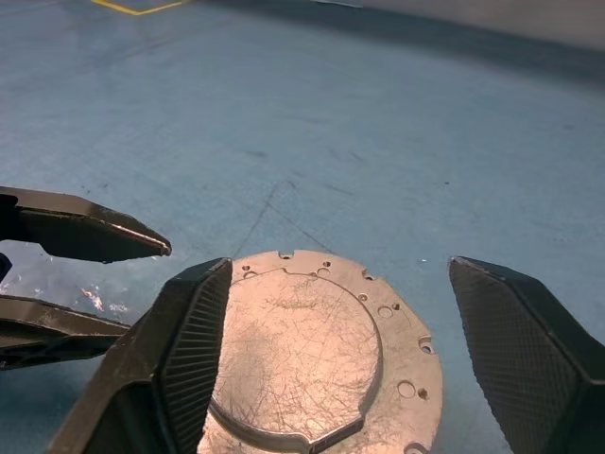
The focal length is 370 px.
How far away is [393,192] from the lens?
246 mm

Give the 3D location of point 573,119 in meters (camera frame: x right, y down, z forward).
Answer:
(0.235, -0.093, 0.312)

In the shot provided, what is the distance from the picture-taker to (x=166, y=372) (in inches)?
2.41

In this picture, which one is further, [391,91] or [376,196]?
[391,91]

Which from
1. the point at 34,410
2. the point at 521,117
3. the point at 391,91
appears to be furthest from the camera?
the point at 391,91

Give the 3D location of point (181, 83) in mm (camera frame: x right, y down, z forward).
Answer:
(-121, -150, 380)

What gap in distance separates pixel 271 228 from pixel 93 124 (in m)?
0.209

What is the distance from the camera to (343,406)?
0.101 meters

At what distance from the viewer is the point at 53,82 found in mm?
389

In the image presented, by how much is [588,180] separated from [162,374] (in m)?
0.299

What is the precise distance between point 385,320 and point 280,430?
1.89 inches

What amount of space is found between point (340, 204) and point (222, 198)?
0.078 meters

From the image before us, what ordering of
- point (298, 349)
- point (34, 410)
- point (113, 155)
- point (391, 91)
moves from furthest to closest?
1. point (391, 91)
2. point (113, 155)
3. point (34, 410)
4. point (298, 349)

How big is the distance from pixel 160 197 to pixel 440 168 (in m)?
0.195

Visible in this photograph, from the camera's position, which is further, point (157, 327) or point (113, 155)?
point (113, 155)

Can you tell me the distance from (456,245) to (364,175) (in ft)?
0.266

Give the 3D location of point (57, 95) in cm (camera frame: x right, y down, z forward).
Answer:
(-24.0, -13.3, 36.5)

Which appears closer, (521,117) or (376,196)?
(376,196)

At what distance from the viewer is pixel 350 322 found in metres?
0.119

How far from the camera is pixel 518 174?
0.848 ft

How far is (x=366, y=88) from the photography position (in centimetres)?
36.4

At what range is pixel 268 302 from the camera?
0.412 ft

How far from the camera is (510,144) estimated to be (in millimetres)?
287
